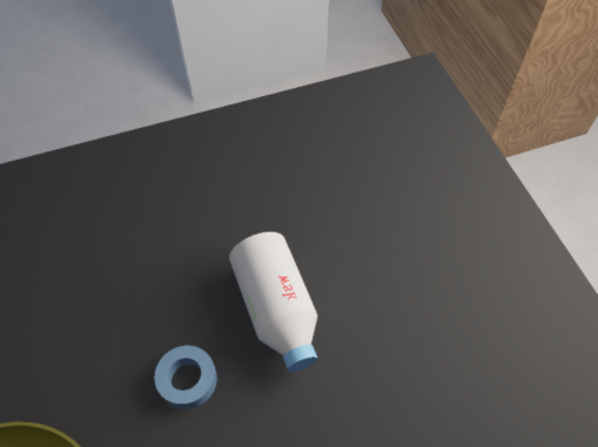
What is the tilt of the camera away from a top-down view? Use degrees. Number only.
32
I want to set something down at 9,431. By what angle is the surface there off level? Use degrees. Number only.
75
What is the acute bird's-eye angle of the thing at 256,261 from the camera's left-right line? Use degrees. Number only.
69
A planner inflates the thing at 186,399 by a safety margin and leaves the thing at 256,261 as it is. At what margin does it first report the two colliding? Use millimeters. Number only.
49
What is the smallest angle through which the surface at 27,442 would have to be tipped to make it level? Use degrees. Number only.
55
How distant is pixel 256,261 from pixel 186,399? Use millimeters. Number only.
146
